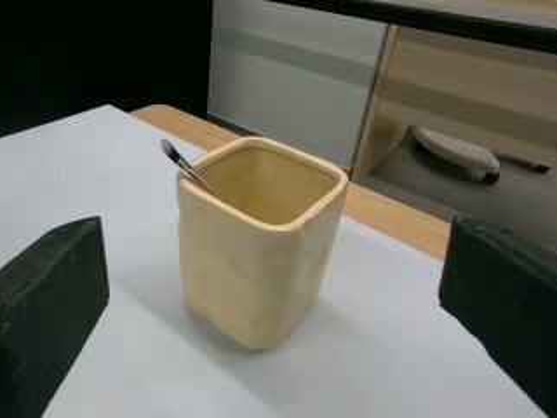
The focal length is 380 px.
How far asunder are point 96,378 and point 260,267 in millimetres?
125

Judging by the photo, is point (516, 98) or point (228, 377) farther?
point (516, 98)

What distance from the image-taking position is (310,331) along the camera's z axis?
0.875 feet

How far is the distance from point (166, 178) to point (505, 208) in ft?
5.224

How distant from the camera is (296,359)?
0.814 feet

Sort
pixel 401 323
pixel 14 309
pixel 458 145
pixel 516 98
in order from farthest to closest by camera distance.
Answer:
pixel 458 145 → pixel 516 98 → pixel 401 323 → pixel 14 309

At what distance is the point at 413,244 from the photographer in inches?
15.41

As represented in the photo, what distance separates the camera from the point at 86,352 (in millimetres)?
229

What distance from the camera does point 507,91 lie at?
1.176m

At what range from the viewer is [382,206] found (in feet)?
1.444

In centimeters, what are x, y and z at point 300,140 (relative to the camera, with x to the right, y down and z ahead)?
(8.7, -28.8, 160.5)

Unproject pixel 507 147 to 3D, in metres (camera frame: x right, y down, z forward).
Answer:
(0.711, -0.194, 1.252)

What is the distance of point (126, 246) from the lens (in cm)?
31.0

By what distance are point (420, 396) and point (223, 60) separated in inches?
63.53

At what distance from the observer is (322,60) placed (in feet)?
4.577

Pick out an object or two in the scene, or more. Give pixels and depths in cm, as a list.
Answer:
- thin dark-tipped stick (185,164): 20.6 cm

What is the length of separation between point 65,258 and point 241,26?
5.337 feet

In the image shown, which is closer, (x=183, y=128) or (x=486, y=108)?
(x=183, y=128)
